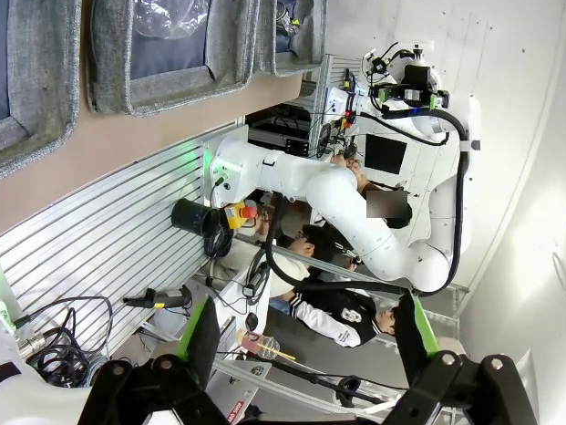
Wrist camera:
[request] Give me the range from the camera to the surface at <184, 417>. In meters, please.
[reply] 0.077 metres
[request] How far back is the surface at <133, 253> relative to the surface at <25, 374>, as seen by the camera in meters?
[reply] 0.442 metres
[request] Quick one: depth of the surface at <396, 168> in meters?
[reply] 3.000 metres
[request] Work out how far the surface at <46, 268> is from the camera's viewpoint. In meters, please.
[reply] 0.474 metres
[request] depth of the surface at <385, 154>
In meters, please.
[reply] 2.965 metres
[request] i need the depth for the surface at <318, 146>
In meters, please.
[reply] 2.029 metres
